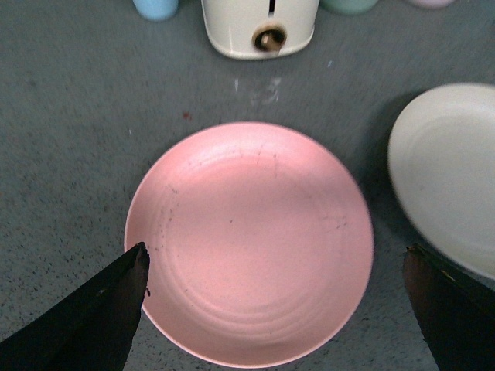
side shift to align with the pink plate at pixel column 250, row 216: 6 mm to the left
the pink plate at pixel column 250, row 216 z distance from camera: 311 mm
